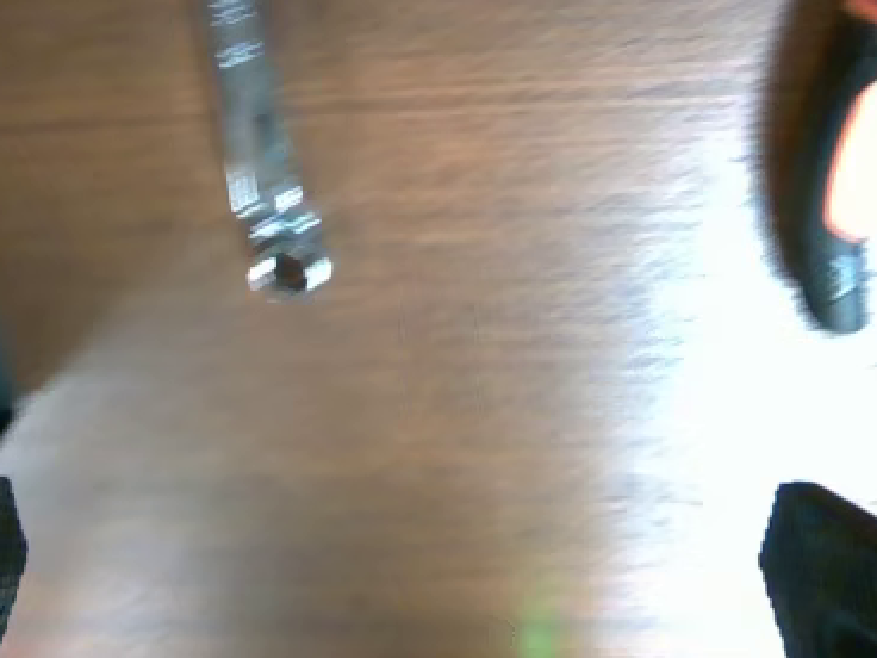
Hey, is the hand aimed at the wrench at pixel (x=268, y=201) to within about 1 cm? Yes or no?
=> No.
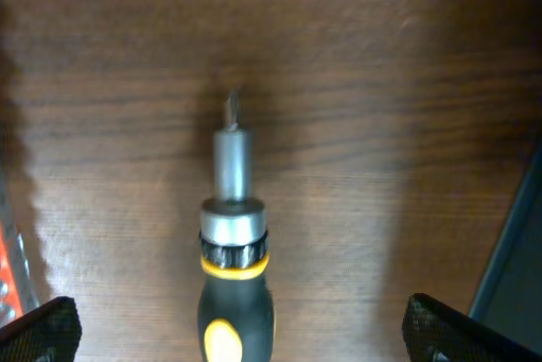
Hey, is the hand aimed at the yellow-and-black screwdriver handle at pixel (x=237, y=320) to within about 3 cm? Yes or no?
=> Yes.
